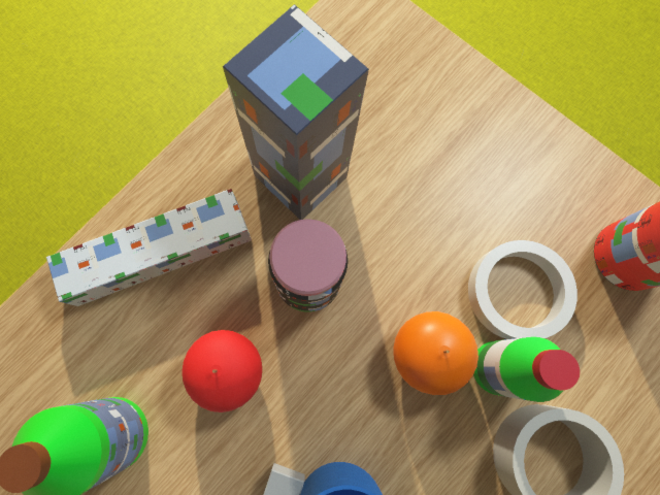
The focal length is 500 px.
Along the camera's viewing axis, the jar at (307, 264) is 15.7 inches out.
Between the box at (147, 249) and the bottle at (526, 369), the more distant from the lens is the box.
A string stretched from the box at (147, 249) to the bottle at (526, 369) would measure 13.9 inches.
